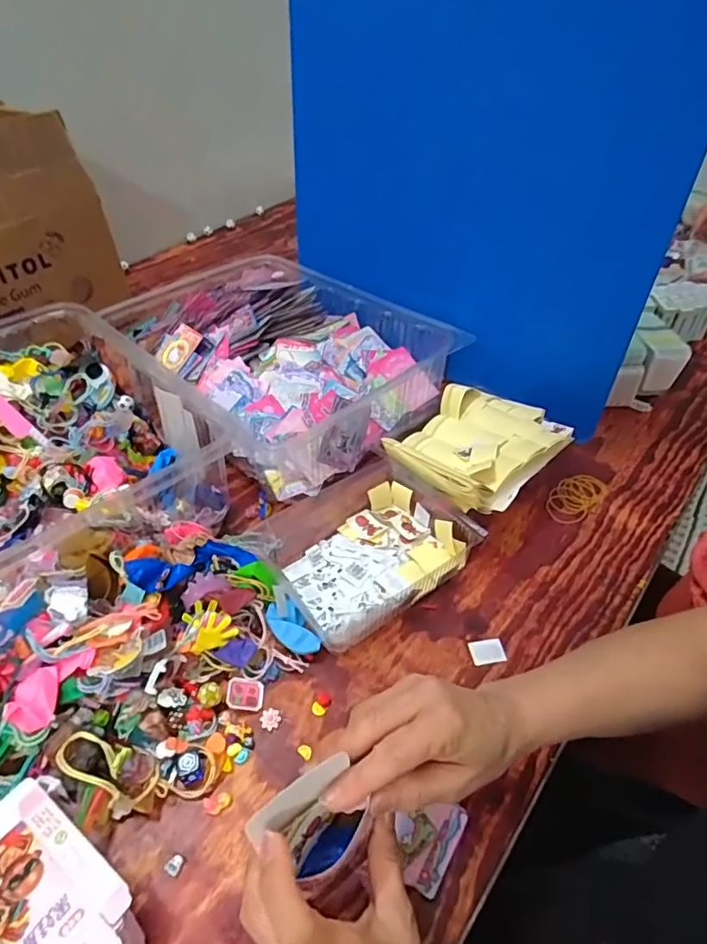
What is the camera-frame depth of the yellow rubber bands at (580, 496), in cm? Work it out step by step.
Edge pixels: (595, 477), (553, 520)
Real span parallel to the image plane ≈ 7.6 cm
Span in the image = √((595 − 553)² + (520 − 477)²) = 60 px
Focal length ≈ 530 px
Depth = focal length × real span / span in the image = 530 × 7.6 / 60 = 67.1 cm
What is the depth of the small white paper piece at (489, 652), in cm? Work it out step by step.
Edge pixels: (469, 655), (504, 649)
Real span parallel to the image plane ≈ 3.4 cm
Span in the image = √((504 − 469)² + (655 − 649)²) = 36 px
Depth = focal length × real span / span in the image = 530 × 3.4 / 36 = 50.1 cm
